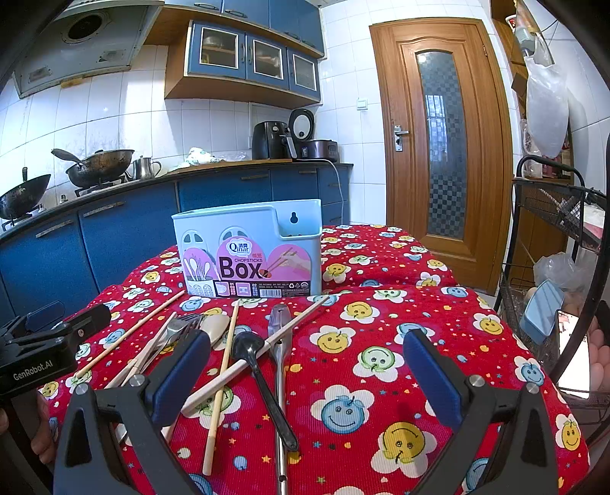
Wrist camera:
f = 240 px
Ranking the wooden door at (442, 152) and the black spoon at (262, 385) by depth, the farther comes out as the wooden door.
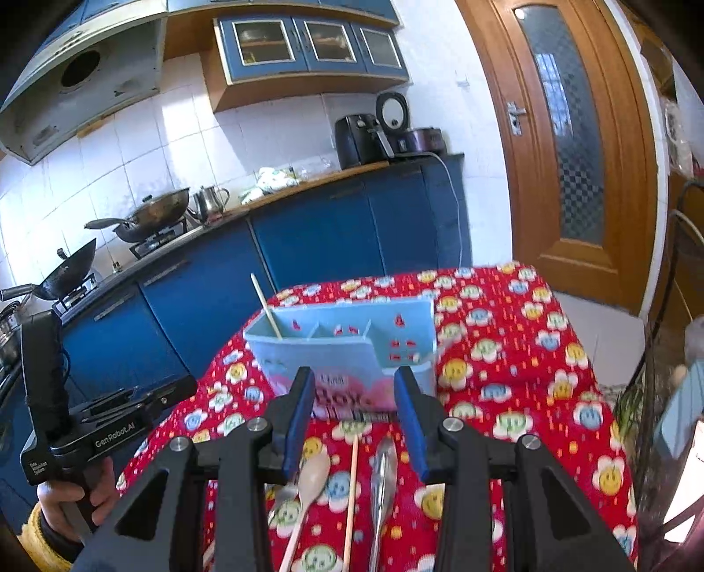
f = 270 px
Ranking the metal spoon at (382, 471) and the surface at (310, 449) by depth, the farther comes out as the surface at (310, 449).
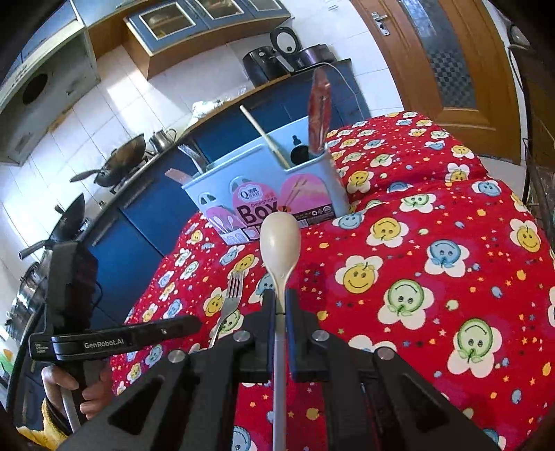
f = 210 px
Ranking the cream plastic spoon at (280, 243) and the surface at (355, 403) by depth, the farther comes out as the cream plastic spoon at (280, 243).
